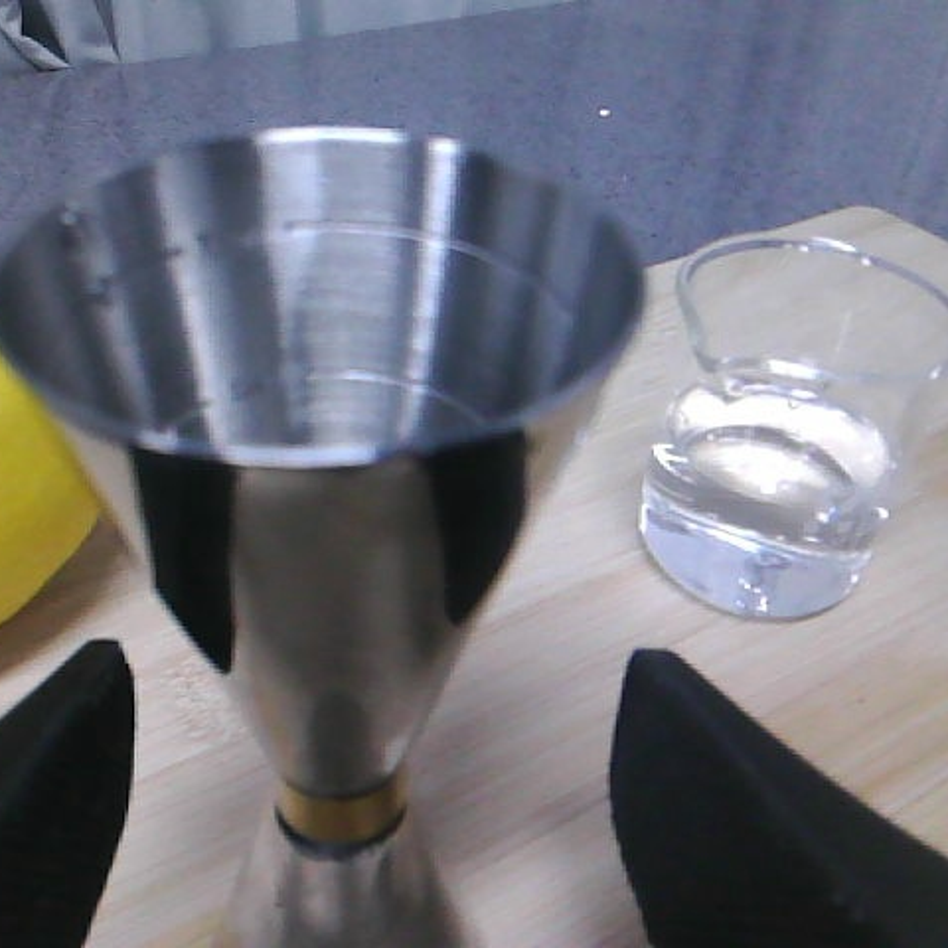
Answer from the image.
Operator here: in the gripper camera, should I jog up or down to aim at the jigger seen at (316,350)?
Camera frame says up.
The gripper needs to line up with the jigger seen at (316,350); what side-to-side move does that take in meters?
Around 0.006 m left.
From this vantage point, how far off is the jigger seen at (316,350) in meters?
Close to 0.094 m.
